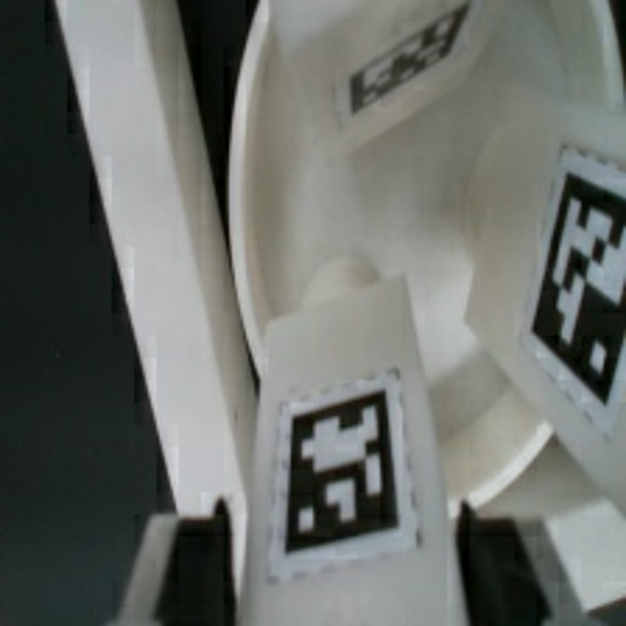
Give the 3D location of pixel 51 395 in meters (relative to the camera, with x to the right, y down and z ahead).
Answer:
(-0.095, 0.018, 0.158)

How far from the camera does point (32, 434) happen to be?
0.530 feet

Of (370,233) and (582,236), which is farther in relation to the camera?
(370,233)

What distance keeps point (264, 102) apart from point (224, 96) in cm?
1.7

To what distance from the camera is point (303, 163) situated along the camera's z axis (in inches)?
5.29

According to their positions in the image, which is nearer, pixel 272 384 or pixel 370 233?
pixel 272 384

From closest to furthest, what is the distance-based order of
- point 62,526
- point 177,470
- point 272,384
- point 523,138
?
1. point 272,384
2. point 523,138
3. point 177,470
4. point 62,526

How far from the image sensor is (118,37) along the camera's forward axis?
0.11m

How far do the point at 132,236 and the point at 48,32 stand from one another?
0.180ft

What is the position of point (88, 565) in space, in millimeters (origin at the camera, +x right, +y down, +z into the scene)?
(-88, 56, 170)

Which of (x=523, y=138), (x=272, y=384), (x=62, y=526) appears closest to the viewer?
(x=272, y=384)

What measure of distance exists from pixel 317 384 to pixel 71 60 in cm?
8.0

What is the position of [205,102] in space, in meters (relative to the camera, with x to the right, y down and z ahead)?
(-0.035, -0.036, 0.137)

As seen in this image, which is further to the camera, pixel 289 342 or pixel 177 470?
pixel 177 470

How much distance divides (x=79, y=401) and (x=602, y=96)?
0.17 metres

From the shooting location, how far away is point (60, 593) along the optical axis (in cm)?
17.3

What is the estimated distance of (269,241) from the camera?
136 mm

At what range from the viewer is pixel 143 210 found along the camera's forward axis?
4.55 inches

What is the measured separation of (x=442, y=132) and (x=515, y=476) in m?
0.06

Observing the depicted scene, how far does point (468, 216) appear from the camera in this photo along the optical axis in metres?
0.14

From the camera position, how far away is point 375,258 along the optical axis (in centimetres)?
14.0

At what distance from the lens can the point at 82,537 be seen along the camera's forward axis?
168 mm

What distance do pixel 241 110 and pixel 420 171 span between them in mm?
56
